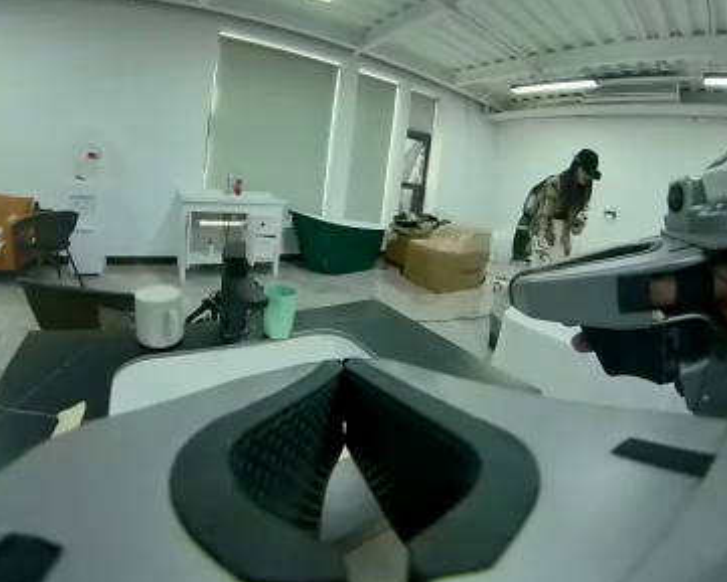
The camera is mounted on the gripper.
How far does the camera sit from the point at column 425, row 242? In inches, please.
130.9
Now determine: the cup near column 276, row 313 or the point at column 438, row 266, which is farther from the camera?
point at column 438, row 266
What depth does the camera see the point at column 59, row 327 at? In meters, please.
0.808
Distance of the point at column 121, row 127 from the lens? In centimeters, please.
204.8
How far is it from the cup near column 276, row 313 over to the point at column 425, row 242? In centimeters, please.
293.8
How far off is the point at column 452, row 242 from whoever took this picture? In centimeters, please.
328.9
